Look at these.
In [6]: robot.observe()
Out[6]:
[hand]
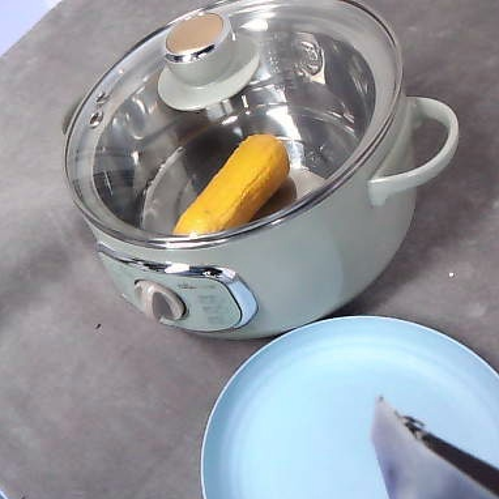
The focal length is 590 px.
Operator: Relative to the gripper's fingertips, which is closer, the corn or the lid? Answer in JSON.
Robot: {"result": "corn"}
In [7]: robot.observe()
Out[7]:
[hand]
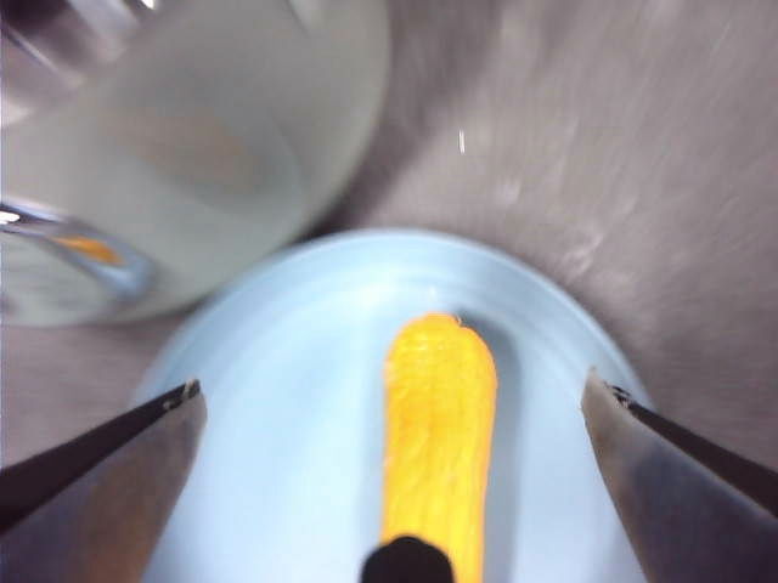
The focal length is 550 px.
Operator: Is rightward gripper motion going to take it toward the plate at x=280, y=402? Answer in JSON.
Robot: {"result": false}
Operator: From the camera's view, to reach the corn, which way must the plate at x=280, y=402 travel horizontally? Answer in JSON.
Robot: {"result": "right"}
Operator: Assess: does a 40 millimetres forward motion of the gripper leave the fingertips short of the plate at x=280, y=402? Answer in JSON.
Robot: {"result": true}
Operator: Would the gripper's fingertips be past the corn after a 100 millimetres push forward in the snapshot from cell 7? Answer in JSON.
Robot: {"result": true}
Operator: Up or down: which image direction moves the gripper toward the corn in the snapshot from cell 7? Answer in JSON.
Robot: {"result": "down"}
